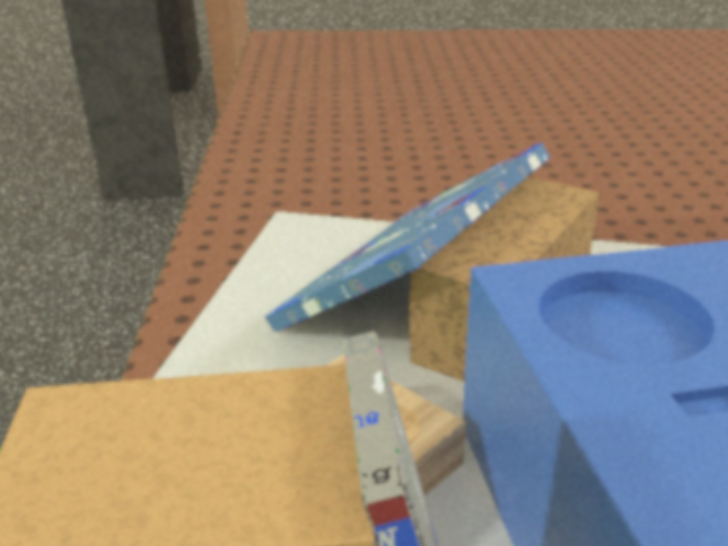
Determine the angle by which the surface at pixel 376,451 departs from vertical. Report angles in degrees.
77
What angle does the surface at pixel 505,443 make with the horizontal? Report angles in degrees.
90
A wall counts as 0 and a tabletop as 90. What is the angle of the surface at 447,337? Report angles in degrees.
0
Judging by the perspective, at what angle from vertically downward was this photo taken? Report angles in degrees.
60
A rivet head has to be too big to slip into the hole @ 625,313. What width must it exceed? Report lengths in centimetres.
4.5
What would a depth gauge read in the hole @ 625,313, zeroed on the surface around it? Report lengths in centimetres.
0.7
